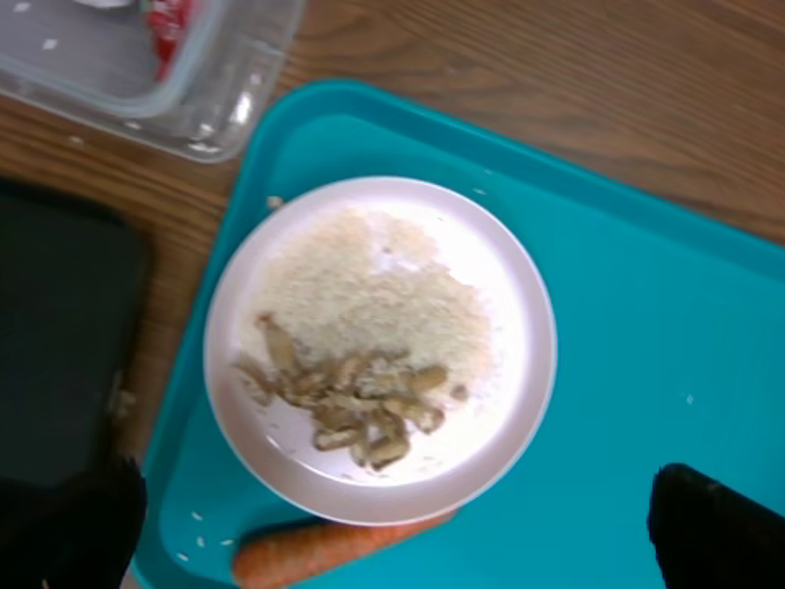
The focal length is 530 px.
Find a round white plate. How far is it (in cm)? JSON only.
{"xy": [457, 460], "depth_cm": 30.6}
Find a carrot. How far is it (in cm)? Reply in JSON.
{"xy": [287, 557], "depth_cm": 28.5}
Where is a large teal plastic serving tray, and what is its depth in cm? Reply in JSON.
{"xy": [733, 346], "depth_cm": 32.6}
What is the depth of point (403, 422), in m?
0.297
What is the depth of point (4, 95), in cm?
27.3
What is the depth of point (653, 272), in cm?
31.7
